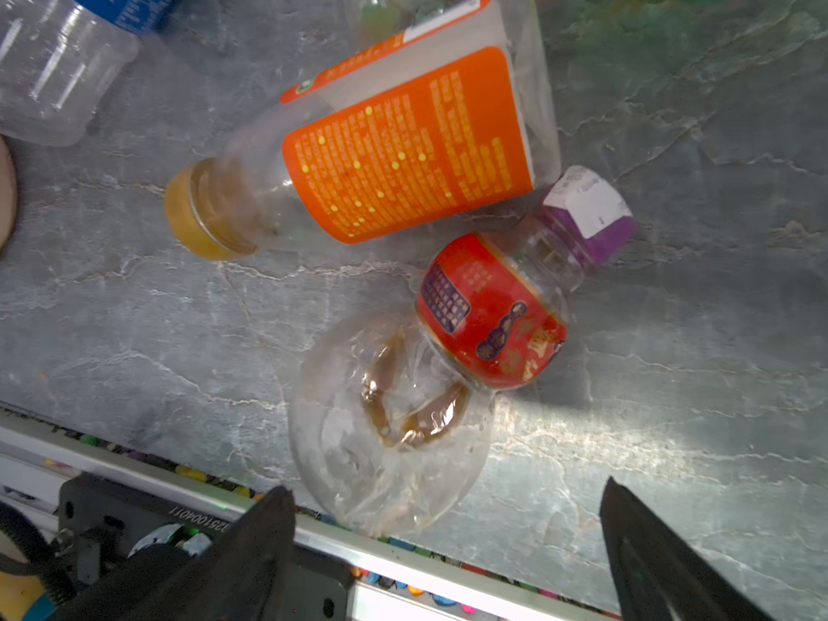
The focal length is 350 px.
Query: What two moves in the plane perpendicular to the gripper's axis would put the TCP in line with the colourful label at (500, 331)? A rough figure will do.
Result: 2 centimetres right; 3 centimetres up
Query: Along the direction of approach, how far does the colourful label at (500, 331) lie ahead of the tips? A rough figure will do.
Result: roughly 3 centimetres
